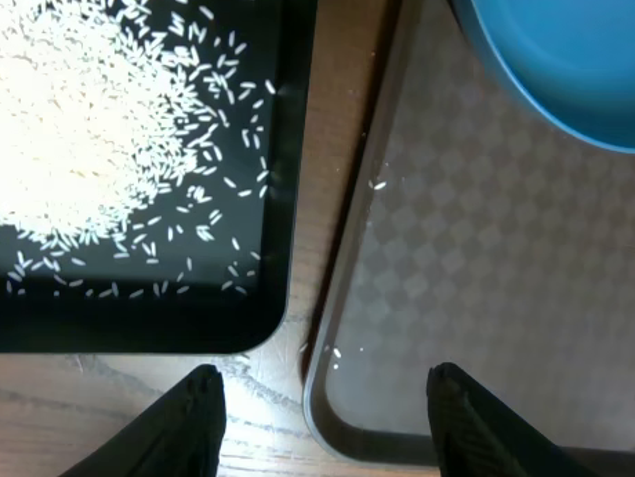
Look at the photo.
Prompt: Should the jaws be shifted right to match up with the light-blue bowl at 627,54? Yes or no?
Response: Yes

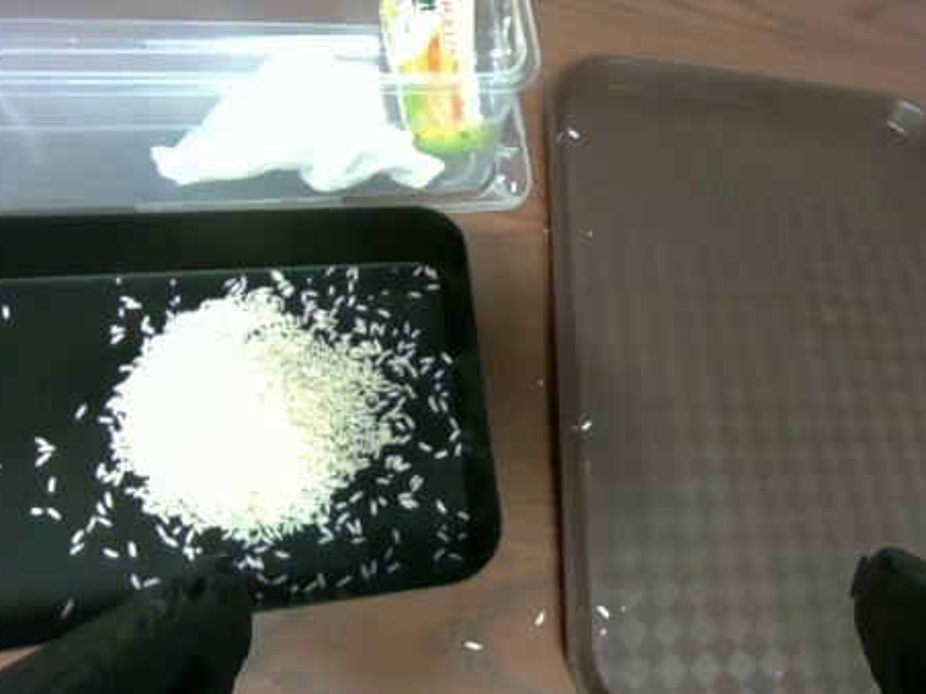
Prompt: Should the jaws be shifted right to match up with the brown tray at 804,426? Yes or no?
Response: Yes

